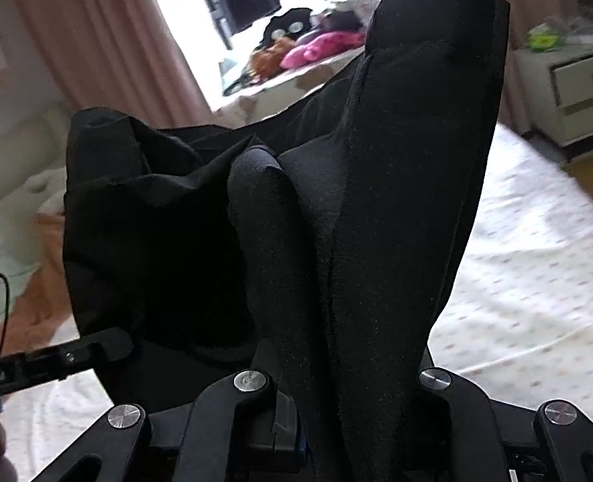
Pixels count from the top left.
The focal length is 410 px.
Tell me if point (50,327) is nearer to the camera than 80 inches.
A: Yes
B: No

A

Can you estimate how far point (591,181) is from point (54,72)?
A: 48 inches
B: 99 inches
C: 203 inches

B

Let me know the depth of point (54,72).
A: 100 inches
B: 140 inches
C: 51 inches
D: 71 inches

D

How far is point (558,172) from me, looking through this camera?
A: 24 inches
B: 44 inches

A

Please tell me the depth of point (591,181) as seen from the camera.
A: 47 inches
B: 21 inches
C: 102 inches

A

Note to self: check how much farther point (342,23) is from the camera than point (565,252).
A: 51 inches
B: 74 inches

A

